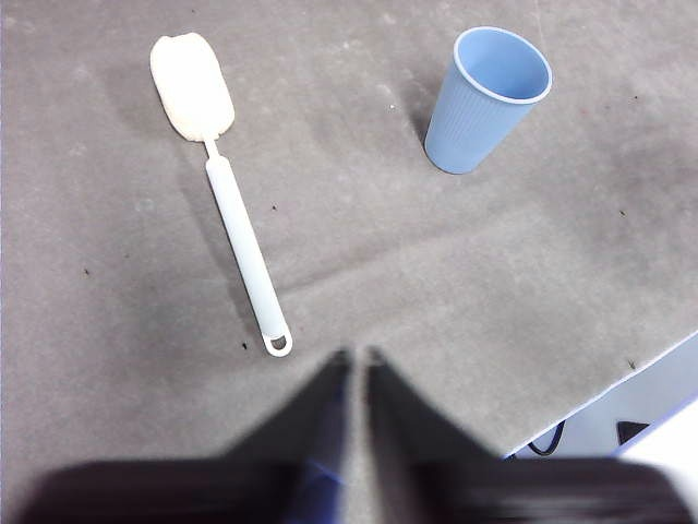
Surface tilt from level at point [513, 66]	84 degrees
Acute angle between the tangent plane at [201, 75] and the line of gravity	64 degrees
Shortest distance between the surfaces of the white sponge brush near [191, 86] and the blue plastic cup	17 centimeters
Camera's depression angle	60 degrees
